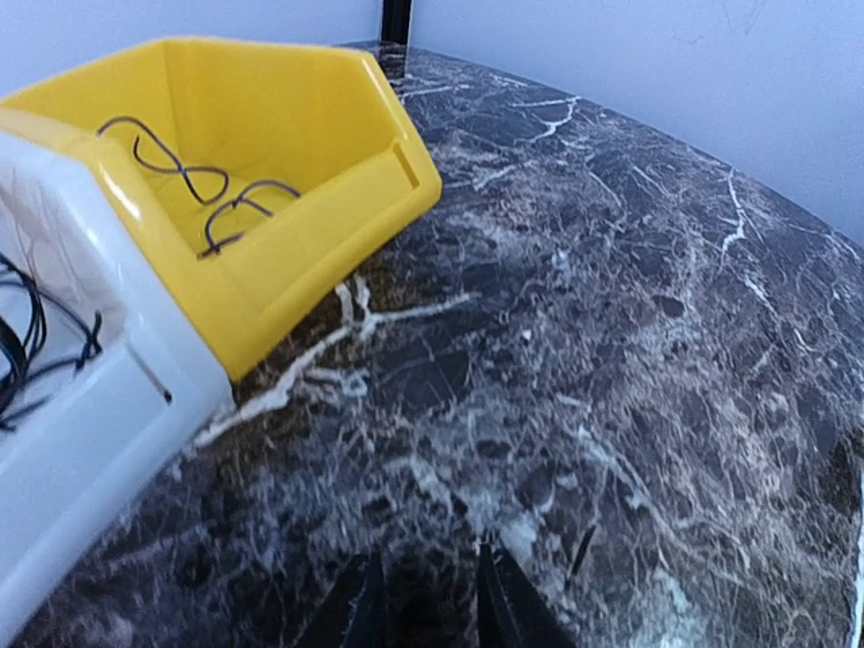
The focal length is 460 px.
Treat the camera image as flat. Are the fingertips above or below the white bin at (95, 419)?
below
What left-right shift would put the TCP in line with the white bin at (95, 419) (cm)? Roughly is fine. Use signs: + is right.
-7
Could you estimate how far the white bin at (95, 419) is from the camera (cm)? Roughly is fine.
8
